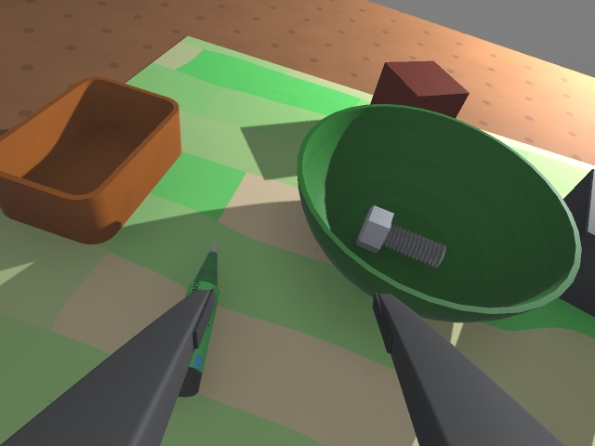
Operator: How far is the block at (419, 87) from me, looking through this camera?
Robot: 31.4 cm
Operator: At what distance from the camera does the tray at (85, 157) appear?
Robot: 26.9 cm
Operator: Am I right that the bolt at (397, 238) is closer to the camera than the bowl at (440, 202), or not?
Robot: Yep
